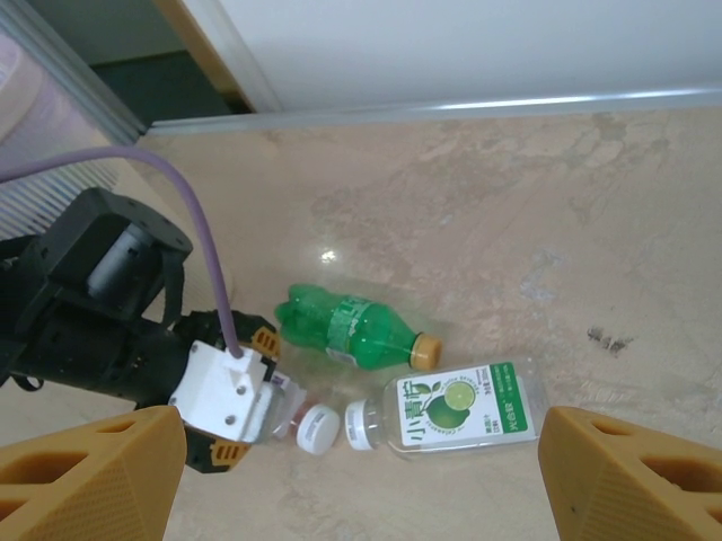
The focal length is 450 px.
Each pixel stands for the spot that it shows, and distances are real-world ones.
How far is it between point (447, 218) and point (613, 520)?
43.1 centimetres

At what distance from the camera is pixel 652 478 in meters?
0.06

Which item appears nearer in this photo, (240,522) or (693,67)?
(240,522)

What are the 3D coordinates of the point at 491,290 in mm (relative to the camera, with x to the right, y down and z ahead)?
(126, 21, 422)

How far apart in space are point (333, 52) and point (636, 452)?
68.4 cm

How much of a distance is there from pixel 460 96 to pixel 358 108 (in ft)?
0.49

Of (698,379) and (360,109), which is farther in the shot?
(360,109)

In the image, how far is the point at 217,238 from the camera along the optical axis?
60.3 centimetres

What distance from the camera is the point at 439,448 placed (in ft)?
1.08

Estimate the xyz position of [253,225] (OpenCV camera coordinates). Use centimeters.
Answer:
(-14.0, -5.5, 59.1)

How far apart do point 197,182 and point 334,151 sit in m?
0.23

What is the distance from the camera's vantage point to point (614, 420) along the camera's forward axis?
0.08 metres

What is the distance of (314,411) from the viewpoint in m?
0.38

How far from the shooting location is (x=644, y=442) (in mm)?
74

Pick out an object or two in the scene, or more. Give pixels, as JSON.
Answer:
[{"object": "clear lime-label bottle", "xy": [457, 408]}]

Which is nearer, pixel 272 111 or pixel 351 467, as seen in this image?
pixel 351 467

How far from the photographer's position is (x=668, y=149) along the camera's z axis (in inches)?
17.07

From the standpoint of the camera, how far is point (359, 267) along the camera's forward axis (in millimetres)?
492
